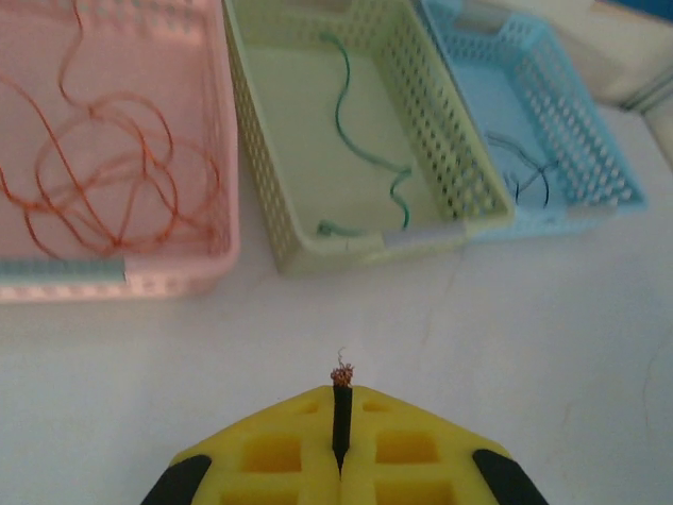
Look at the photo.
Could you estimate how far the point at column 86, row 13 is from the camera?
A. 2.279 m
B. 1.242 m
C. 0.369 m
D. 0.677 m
C
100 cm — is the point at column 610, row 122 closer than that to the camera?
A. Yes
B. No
A
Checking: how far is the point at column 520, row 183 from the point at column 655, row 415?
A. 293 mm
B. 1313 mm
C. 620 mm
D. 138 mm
A
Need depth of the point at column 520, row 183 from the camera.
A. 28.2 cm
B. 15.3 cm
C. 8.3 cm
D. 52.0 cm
D
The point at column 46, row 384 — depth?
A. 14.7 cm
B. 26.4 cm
B
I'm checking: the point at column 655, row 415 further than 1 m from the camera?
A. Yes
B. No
B
